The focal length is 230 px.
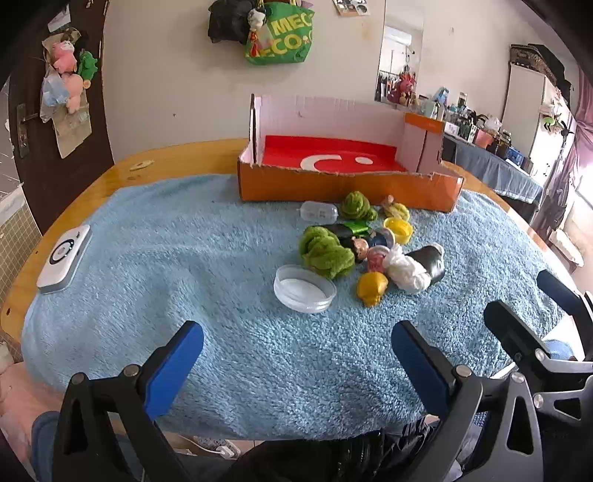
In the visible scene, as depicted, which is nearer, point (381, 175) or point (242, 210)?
point (381, 175)

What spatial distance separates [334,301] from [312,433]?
0.293 ft

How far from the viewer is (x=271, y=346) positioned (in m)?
0.13

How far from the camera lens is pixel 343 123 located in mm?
363

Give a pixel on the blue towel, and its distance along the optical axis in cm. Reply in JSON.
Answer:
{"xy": [185, 230], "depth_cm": 20.1}

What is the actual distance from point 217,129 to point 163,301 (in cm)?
134.7

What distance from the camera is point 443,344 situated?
4.98 inches

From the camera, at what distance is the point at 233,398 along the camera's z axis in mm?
102

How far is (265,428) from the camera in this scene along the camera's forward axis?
93 millimetres

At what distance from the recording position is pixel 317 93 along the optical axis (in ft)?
3.54

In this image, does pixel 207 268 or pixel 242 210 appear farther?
pixel 242 210

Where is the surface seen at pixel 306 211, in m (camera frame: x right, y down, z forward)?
(0.009, -0.042, 0.204)

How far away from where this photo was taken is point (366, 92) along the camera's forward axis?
108.8 centimetres

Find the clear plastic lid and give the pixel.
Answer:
(304, 287)

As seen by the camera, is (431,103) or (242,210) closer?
(242,210)

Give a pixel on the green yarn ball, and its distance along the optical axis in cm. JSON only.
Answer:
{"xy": [326, 252], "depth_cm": 15.4}

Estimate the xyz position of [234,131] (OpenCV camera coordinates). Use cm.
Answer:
(-37.8, -75.8, 117.9)

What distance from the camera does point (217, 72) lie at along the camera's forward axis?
2.977 ft

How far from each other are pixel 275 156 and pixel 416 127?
257mm

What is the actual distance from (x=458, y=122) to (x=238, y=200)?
1552 millimetres

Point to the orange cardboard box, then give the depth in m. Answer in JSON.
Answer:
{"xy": [333, 185], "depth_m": 0.218}
